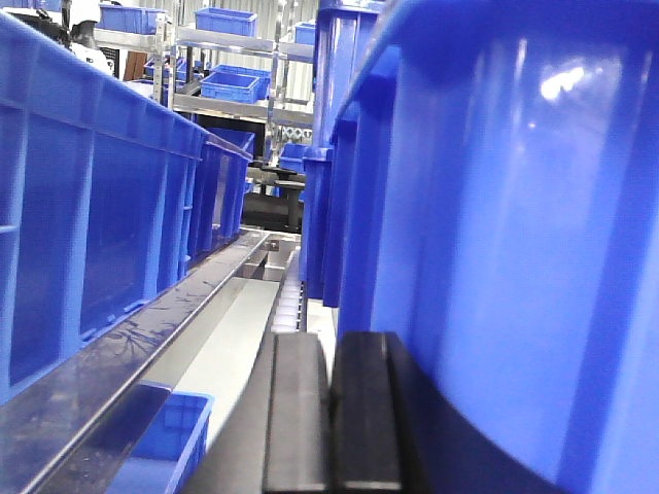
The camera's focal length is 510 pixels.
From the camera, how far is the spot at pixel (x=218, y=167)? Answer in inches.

27.2

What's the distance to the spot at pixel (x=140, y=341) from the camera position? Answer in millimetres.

282

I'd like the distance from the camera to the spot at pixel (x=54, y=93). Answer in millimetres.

229

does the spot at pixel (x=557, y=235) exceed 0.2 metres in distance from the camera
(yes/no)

No

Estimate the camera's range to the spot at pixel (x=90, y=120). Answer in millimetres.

270

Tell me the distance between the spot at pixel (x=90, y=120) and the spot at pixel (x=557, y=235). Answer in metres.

0.250

